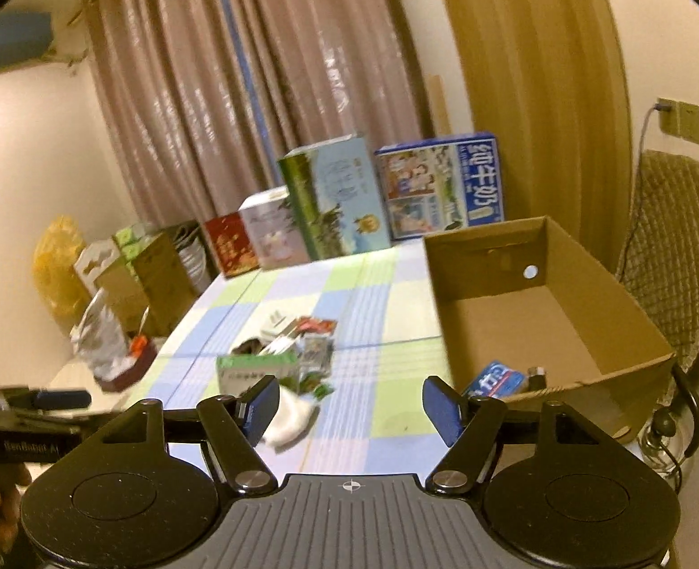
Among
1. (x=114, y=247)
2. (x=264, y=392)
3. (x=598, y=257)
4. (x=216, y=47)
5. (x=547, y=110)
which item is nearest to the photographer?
(x=264, y=392)

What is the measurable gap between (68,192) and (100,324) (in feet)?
3.193

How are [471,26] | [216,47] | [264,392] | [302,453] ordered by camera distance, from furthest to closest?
[216,47] > [471,26] > [302,453] > [264,392]

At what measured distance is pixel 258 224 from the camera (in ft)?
2.613

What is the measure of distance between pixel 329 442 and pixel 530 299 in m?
0.389

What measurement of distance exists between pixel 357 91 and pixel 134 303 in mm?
1385

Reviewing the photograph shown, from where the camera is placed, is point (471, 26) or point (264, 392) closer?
point (264, 392)

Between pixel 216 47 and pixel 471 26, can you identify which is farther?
pixel 216 47

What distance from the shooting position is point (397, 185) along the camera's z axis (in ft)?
2.469

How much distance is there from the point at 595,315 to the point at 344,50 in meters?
1.532

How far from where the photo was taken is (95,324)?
1.058m

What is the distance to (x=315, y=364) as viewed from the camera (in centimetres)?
49.2

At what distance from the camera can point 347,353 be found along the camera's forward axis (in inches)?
20.46

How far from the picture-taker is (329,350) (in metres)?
0.535

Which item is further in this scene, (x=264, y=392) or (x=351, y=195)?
(x=351, y=195)

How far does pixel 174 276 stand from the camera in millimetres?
1481

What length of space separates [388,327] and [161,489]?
1.682 feet

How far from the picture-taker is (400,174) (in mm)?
737

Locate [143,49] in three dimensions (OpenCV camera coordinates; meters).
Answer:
(-1.162, -1.350, 1.291)

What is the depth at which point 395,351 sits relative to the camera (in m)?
0.495

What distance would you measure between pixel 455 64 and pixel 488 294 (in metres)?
0.599

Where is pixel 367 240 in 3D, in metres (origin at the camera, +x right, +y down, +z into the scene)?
(0.042, -0.104, 0.793)

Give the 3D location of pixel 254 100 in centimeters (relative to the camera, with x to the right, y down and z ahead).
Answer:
(-46.4, -91.4, 144.4)
